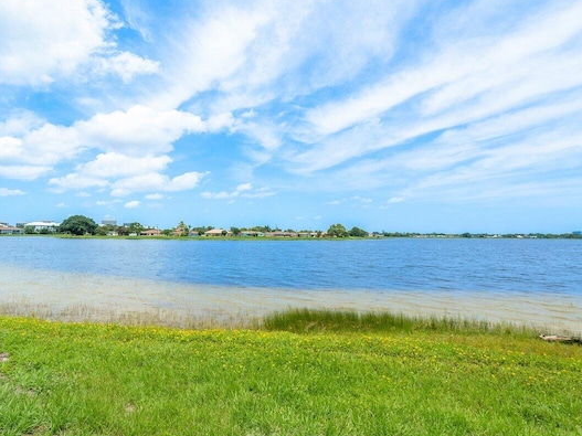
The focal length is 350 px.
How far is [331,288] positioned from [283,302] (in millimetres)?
9311

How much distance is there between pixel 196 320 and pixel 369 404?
548 inches

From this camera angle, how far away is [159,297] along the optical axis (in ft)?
83.3

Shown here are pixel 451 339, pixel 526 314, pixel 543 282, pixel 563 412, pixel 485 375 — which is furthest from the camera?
pixel 543 282

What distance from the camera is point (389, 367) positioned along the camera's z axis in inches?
308

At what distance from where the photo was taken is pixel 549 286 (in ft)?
119

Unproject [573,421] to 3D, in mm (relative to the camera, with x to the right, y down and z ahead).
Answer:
(4527, 3274, 5657)

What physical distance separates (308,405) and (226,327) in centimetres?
1116

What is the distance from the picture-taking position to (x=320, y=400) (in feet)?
18.8

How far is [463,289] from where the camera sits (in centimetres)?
3310

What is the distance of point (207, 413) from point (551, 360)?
9.13 metres

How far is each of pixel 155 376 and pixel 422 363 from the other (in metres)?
6.01

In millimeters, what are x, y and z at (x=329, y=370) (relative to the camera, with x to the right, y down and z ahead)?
(811, 3256, 7353)

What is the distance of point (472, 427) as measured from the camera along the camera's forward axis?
16.6ft

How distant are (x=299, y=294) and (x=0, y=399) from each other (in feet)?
81.2

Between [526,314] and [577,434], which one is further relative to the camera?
[526,314]

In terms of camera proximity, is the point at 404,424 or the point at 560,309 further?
the point at 560,309

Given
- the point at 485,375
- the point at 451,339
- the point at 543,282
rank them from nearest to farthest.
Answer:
the point at 485,375 < the point at 451,339 < the point at 543,282

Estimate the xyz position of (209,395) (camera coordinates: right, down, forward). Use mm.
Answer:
(-1383, 3009, 5768)

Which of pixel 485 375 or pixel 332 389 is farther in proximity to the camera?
pixel 485 375

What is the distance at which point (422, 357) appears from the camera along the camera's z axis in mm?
8990

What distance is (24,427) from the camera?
4.47 m

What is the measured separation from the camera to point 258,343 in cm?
965
